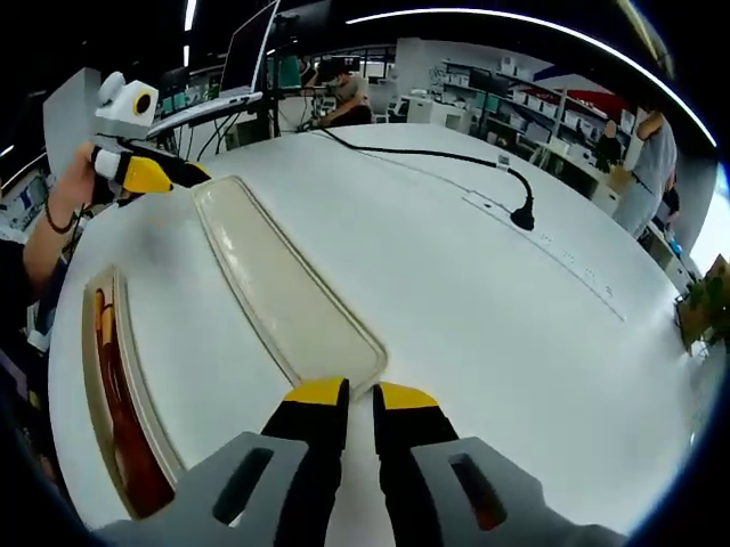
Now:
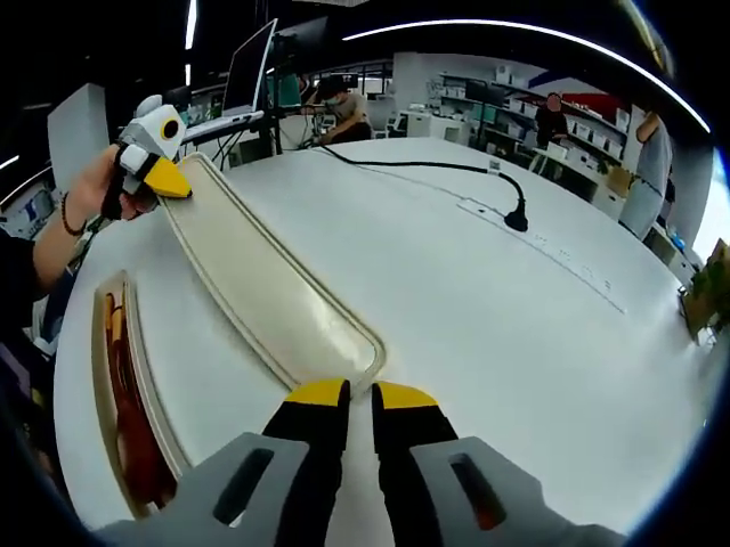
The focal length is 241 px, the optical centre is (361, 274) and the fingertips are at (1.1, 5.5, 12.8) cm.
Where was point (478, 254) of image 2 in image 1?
[485, 254]
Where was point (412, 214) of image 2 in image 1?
[417, 207]
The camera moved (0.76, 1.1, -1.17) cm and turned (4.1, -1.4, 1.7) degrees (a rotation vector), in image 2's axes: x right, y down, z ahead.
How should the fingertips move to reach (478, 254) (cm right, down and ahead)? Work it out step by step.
Same point in image 1: (485, 254)
Lens distortion: too large to triangulate
Depth by eye ≈ 22.7 cm
Right of the camera ≈ 12.0 cm
Down from the camera ≈ -2.0 cm
From the fingertips = (right, down, depth) - fingertips = (12.0, -2.0, 22.7) - (1.1, 5.5, 12.8) = (10.9, -7.5, 9.9) cm
Is that point where the fingertips would close? no
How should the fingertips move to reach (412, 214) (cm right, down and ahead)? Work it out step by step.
Same point in image 1: (417, 207)
Lens distortion: small
With the camera's turn undone = (417, 207) rotated by (-4.1, 1.4, -1.7) degrees = (420, 223)
Shift in y = 223 - 214 = 9 px, too small to triangulate
Depth by eye ≈ 28.6 cm
Right of the camera ≈ 6.2 cm
Down from the camera ≈ -7.3 cm
From the fingertips = (right, down, depth) - fingertips = (6.2, -7.3, 28.6) - (1.1, 5.5, 12.8) = (5.1, -12.8, 15.8) cm
Is that point where the fingertips would close? no
